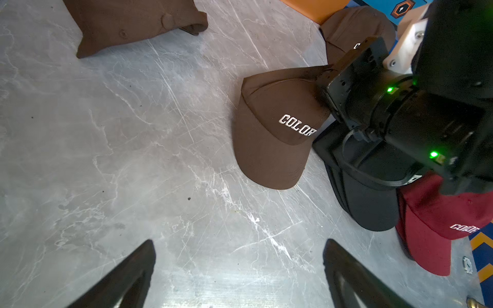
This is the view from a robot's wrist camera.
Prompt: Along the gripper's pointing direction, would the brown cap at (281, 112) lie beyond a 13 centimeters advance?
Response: yes

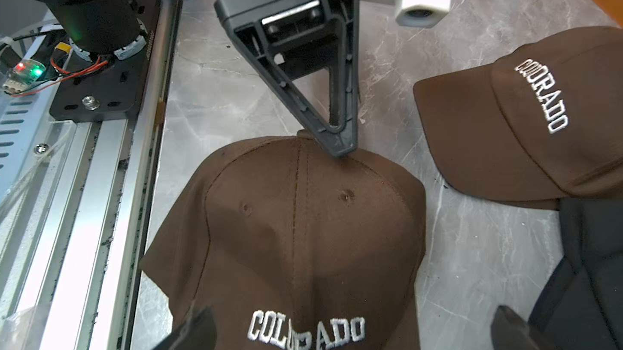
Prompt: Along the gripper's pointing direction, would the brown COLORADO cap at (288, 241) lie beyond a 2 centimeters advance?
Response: yes

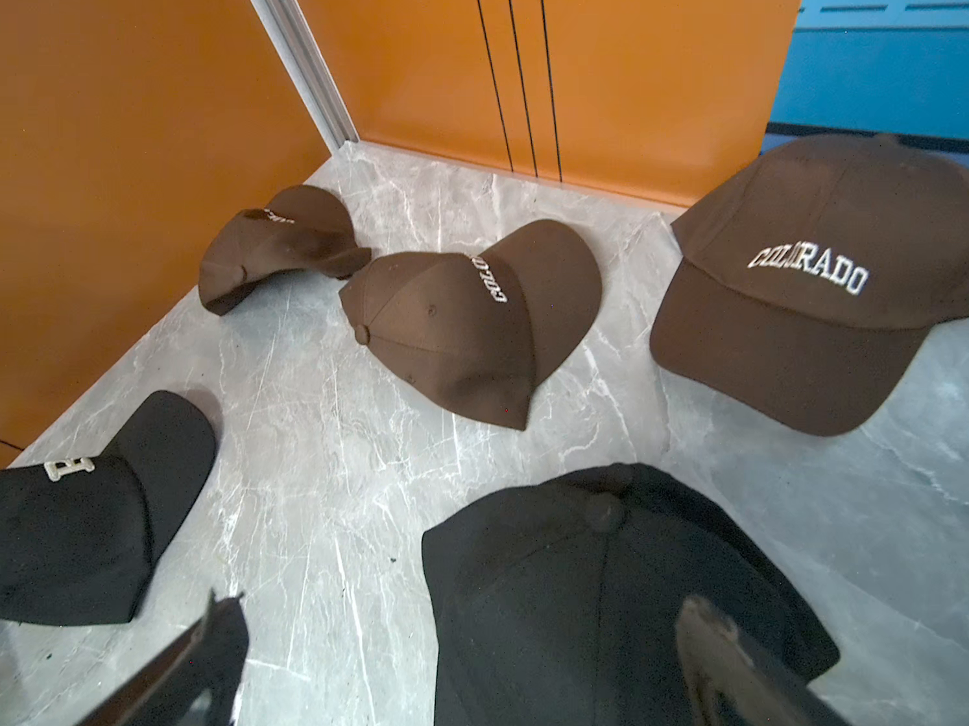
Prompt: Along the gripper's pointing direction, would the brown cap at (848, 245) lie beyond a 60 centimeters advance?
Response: no

